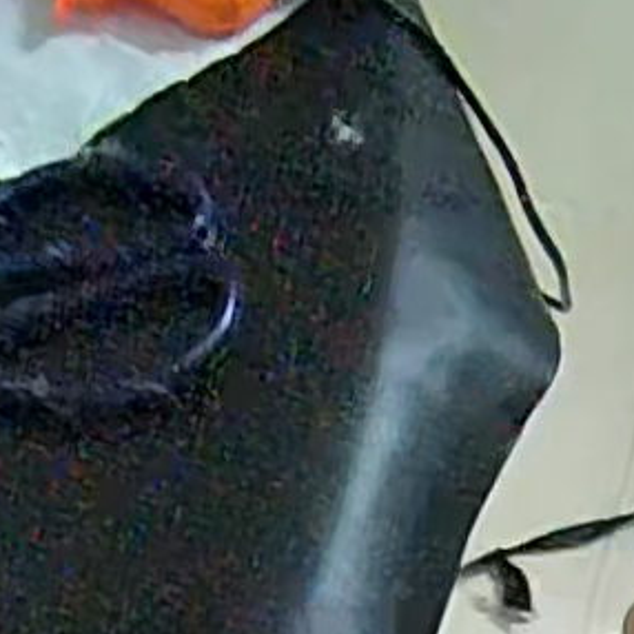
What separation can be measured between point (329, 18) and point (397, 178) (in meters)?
0.067

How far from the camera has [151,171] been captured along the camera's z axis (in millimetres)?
401

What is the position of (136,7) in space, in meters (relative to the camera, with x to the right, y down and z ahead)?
(-0.060, -0.102, 0.440)

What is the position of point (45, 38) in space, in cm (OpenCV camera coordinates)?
(-9.0, -9.2, 44.3)

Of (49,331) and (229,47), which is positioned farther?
(229,47)

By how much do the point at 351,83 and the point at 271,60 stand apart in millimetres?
27

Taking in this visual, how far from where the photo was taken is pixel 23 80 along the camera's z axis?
0.433 meters

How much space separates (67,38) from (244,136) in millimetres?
79

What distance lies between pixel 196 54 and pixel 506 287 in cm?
12.8

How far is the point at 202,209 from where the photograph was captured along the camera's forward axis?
15.47 inches

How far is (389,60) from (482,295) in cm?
9.1

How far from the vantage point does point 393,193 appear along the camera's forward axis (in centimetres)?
40.6

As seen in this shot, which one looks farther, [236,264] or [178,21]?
[178,21]

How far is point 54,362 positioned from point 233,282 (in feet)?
0.183

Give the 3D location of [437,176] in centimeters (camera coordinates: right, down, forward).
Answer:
(3.8, -4.4, 41.5)

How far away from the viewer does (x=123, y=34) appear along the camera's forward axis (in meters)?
0.440

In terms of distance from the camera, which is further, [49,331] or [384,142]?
[384,142]

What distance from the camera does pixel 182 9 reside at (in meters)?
0.439

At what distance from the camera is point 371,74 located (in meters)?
0.430

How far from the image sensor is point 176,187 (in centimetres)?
39.9

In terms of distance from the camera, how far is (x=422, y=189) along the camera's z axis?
1.349 ft
